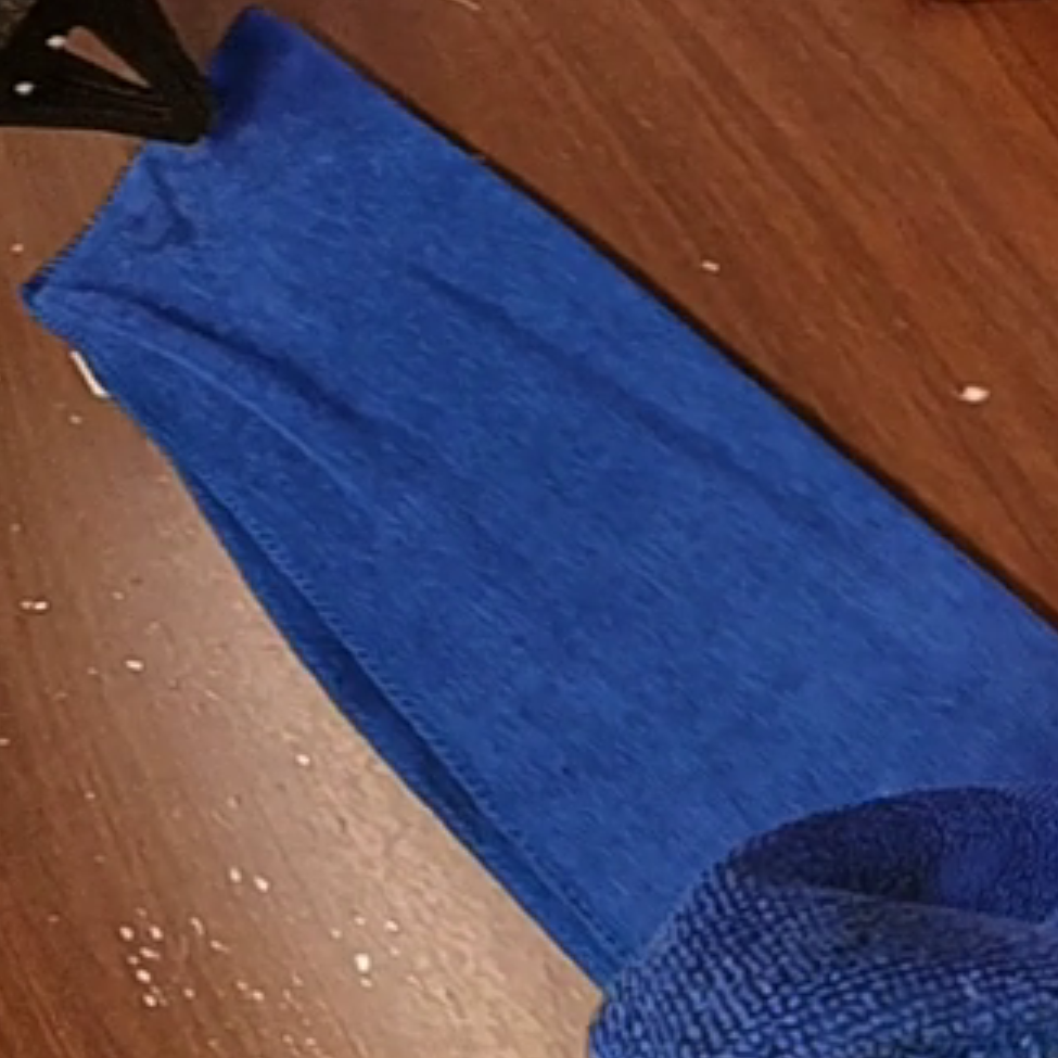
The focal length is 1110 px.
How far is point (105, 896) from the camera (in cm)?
31.7
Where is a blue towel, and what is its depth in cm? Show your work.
Location: (389, 346)
Opposite edges: (518, 895), (876, 485)
Span in pixels = √((876 − 518)² + (895 − 485)²) = 544 px
Real span ≈ 14.3 cm
Distance from the camera = focal length × real span / span in pixels = 1110 × 14.3 / 544 = 29.2 cm
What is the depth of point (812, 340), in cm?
28.7
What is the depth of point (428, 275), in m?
0.310
